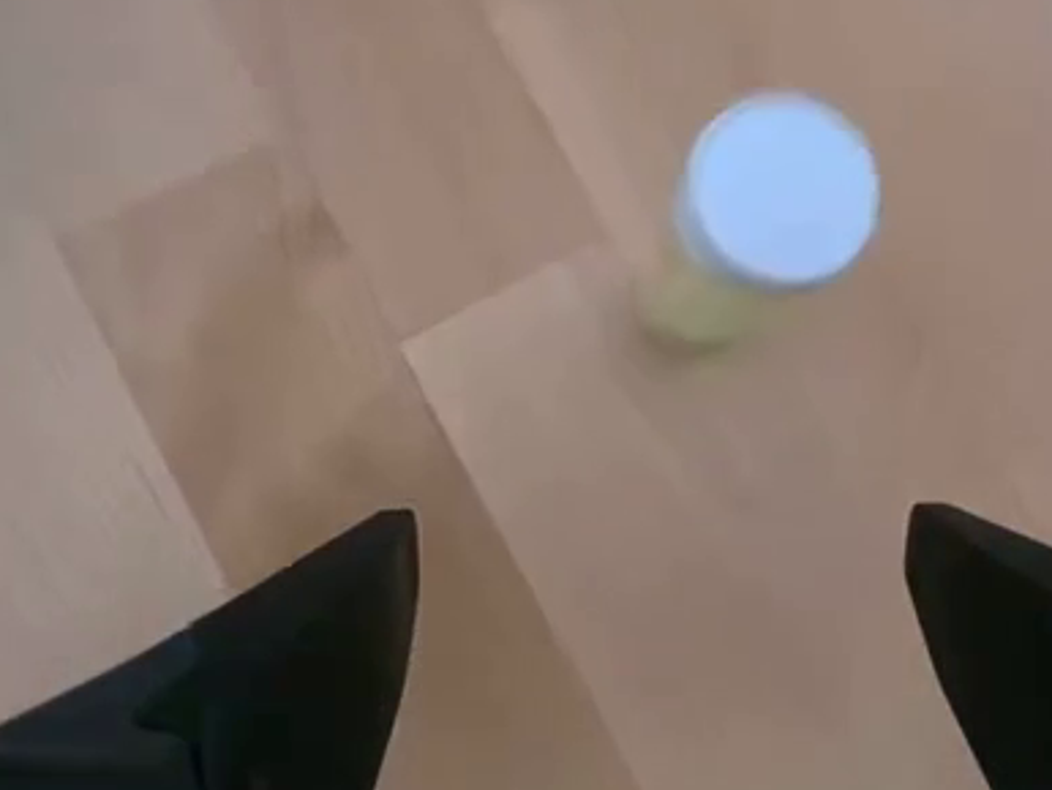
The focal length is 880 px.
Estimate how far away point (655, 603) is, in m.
0.18
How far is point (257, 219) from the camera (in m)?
0.18
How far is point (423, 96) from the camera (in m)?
0.19
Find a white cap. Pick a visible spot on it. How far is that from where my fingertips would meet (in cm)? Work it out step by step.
Where the fingertips would meet: pixel (678, 552), depth ≈ 10.9 cm
White cap: pixel (780, 186), depth ≈ 12.2 cm
Ahead = object depth - fingertip depth = 12.2 - 10.9 = 1.3 cm
Right of the fingertips ≈ 1.6 cm
Down from the fingertips ≈ -4.9 cm
Straight-line distance = √(ahead² + right² + down²) = √(1.3² + 1.6² + (-4.9)²) = 5.3 cm
